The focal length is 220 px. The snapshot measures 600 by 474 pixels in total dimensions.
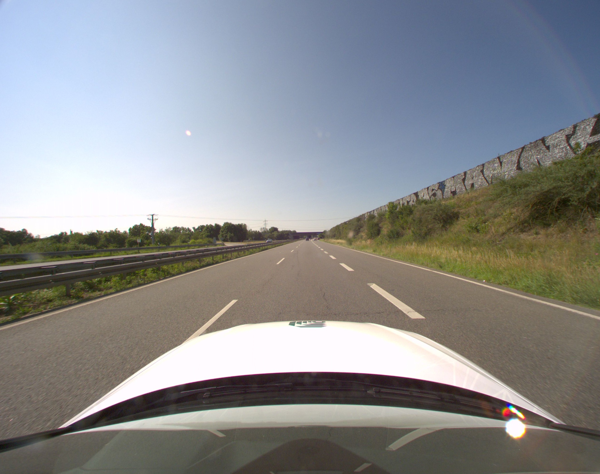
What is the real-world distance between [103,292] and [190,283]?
255 centimetres

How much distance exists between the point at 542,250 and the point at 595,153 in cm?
620

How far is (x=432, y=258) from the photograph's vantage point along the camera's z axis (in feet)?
37.6

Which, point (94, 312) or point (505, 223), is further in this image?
point (505, 223)

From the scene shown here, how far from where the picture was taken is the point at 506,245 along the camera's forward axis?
443 inches

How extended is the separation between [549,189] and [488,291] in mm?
7778

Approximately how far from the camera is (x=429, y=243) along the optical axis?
1854 cm

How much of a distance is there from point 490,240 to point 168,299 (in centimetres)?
1567

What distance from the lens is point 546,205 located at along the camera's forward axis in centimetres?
1078

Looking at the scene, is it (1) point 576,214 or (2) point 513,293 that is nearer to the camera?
(2) point 513,293

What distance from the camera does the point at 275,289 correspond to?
674 cm

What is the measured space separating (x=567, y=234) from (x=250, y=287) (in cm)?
1264

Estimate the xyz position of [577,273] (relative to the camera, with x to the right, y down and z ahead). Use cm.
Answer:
(636, 88, 523)

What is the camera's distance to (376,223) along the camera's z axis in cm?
3604

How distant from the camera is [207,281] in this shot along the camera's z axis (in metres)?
8.33

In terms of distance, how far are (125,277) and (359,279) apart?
9323 mm

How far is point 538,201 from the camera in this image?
10.7m

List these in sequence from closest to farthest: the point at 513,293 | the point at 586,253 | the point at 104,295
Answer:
the point at 513,293 < the point at 104,295 < the point at 586,253

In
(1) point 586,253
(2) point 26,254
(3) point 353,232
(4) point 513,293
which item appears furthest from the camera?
(3) point 353,232

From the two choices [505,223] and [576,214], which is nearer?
[576,214]

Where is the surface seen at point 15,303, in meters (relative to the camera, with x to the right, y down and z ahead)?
(-7.03, 1.64, 5.46)

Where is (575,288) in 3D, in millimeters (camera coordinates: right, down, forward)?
(6255, 1196, 5174)

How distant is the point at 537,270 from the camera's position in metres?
6.33
